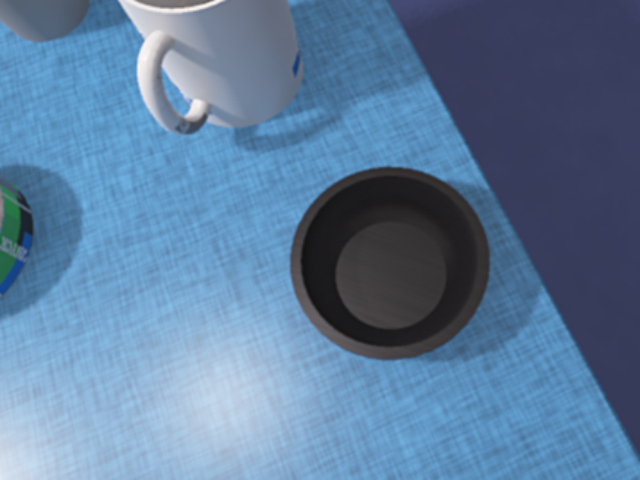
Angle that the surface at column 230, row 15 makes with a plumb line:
1°
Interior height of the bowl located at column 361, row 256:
3 cm
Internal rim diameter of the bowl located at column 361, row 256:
8 cm
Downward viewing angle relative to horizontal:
70°
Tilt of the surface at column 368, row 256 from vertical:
90°
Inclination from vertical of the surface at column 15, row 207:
0°
